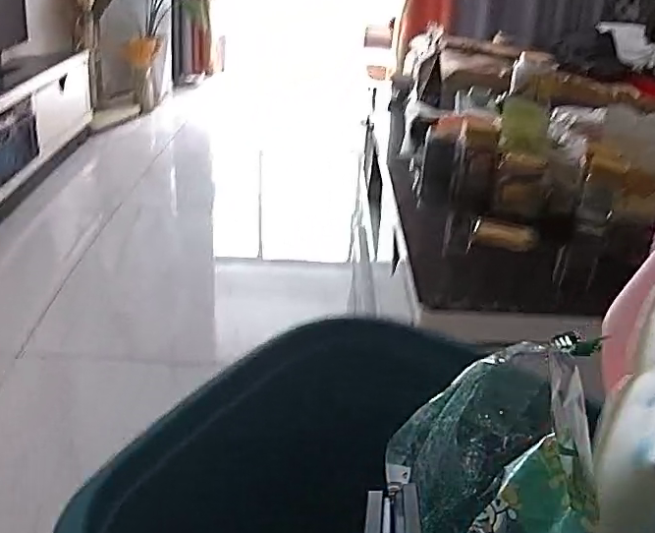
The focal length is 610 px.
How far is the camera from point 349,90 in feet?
11.27

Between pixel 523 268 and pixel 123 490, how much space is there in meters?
0.80

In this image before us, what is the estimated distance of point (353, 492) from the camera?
277mm

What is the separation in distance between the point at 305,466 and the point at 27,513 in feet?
2.90

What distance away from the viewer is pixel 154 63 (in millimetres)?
2945

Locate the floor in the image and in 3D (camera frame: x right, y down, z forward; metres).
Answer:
(187, 265), at (-0.392, -0.010, 1.665)

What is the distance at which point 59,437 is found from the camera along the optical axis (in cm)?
106.4

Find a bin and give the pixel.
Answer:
(187, 502)

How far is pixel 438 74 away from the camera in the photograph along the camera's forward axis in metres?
1.51

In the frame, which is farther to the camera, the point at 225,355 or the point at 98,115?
the point at 98,115

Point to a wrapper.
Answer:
[496,472]

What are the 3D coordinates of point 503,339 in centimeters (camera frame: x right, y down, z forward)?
(23.4, 9.5, 77.9)

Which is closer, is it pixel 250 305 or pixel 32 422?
pixel 32 422

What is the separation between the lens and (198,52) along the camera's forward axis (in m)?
3.36

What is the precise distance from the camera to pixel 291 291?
1.58m

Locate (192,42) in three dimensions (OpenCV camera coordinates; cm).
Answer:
(-79.6, -131.1, 330.9)

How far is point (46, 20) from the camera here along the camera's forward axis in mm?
2571

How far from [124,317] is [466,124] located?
914 millimetres

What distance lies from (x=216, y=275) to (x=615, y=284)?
41.72 inches

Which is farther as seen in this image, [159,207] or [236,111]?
[236,111]
